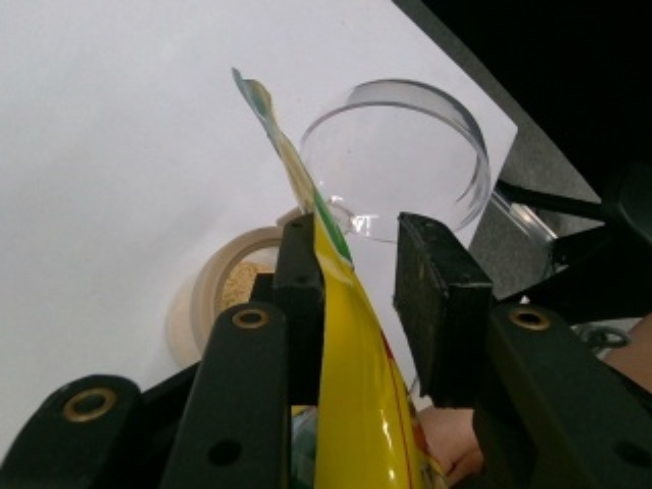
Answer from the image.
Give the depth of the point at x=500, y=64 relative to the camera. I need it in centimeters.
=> Around 117.4 cm
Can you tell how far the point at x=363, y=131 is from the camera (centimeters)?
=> Around 17.3 cm
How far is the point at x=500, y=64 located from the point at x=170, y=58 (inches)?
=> Around 43.1 in
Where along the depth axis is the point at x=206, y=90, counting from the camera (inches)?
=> Around 12.4 in
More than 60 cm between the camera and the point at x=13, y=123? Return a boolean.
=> False
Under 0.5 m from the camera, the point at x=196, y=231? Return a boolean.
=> True
